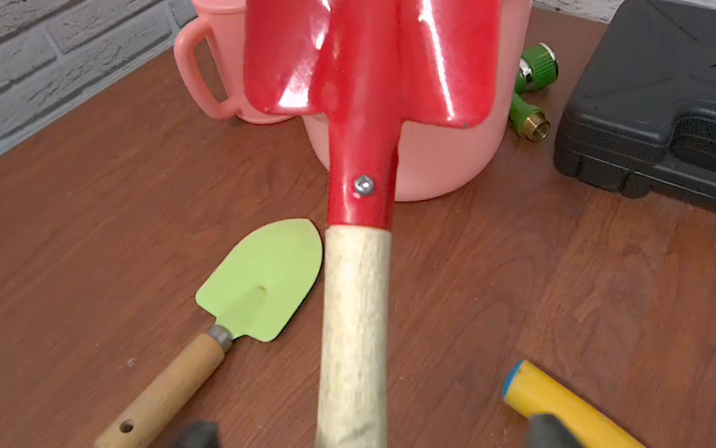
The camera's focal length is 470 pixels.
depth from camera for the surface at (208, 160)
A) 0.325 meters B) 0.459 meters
B
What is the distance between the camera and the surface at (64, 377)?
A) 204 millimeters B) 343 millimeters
B
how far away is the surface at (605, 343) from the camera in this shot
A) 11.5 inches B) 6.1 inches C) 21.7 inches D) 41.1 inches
A
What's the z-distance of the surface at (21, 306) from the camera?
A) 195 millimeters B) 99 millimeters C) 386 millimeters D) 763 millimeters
C
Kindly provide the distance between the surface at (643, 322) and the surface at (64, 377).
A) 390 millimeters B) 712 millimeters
A
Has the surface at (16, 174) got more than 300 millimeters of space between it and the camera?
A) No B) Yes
B
